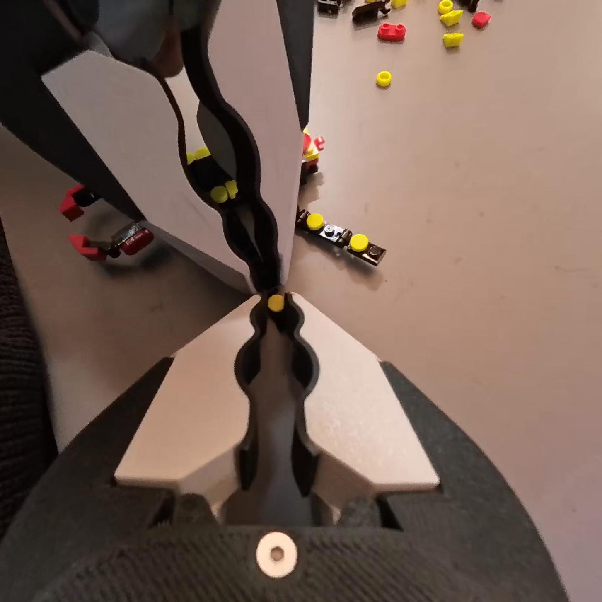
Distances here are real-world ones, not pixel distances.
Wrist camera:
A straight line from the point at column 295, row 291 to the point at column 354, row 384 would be 8 cm long.
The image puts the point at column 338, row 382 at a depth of 9 cm.
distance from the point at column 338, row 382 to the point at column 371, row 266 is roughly 9 cm
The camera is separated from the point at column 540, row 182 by 18 cm.
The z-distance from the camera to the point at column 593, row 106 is 20 cm.
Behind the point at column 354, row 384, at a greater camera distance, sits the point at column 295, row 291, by 8 cm.
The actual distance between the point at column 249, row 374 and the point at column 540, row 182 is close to 18 cm.
